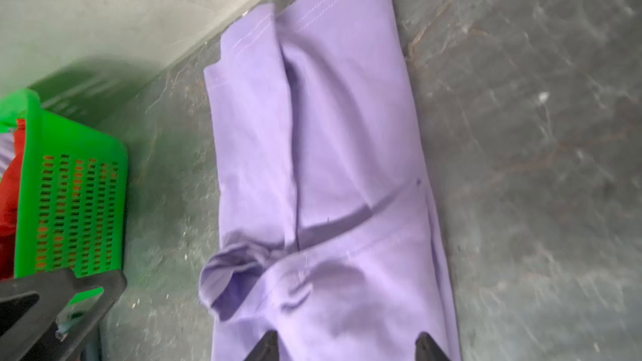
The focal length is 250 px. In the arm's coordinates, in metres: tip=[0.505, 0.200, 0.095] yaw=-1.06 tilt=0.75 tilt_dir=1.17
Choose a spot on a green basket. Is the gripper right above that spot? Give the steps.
Green basket: pixel (71, 206)
Where the gripper would land: (398, 299)
Gap right in the image ≈ -0.374 m
Gap up in the image ≈ 0.064 m
Image right, in the arm's axes = (cos(yaw), sin(yaw)) = (cos(-1.06), sin(-1.06)) = (0.489, -0.872)
Image up, in the arm's axes = (-sin(yaw), cos(yaw)) = (0.872, 0.489)
Move = gap right × image right + gap up × image up = -0.374 × (0.489, -0.872) + 0.064 × (0.872, 0.489) = (-0.127, 0.357) m
Target = tip + move = (0.505, 0.200) + (-0.127, 0.357) = (0.378, 0.557) m
Distance to move = √((-0.127)² + 0.357²) = 0.379 m
Lined up (within 0.02 m)? 0.379 ≥ 0.02, so no
